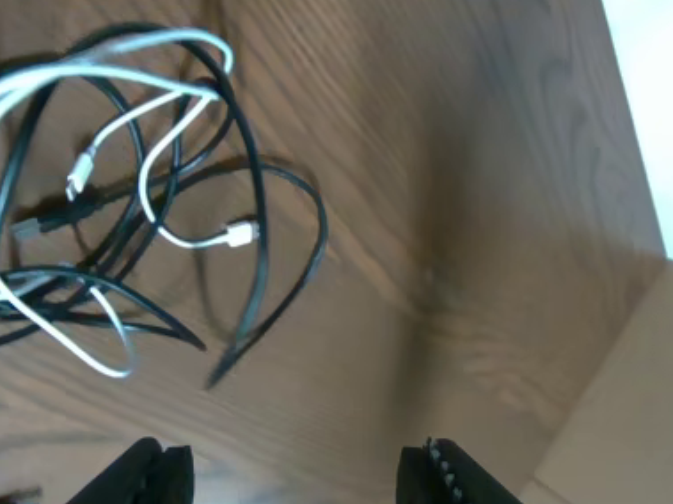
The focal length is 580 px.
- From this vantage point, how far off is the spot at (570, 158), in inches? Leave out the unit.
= 24.5
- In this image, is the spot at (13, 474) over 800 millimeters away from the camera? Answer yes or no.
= No
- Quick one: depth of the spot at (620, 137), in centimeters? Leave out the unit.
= 68.4
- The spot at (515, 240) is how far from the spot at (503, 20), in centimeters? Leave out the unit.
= 22.7
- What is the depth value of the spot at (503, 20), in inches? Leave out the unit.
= 18.4
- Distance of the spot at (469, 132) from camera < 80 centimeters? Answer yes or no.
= Yes
